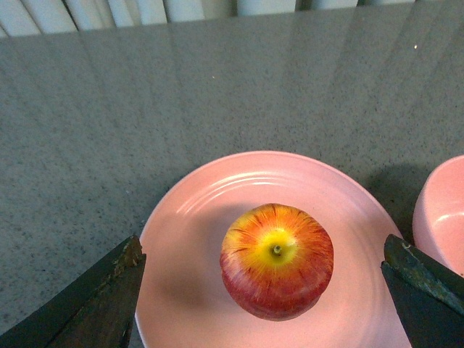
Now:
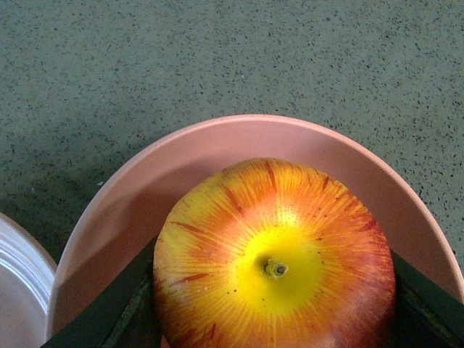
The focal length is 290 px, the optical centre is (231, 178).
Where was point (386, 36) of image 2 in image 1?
out of view
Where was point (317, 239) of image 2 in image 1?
moved
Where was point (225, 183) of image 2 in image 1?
moved
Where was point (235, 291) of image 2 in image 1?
moved
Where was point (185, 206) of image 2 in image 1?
moved
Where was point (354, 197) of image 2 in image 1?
moved
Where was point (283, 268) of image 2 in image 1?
moved
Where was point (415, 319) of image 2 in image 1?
on the gripper
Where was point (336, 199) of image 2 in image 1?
moved
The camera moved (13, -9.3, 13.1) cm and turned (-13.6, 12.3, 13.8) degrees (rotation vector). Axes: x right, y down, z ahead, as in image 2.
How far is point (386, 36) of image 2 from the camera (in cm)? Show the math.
In image 1: out of view, so can't triangulate
Depth by eye: about 21.6 cm
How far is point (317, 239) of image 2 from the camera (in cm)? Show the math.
In image 1: it moved, so can't triangulate
Depth by eye: about 7.3 cm
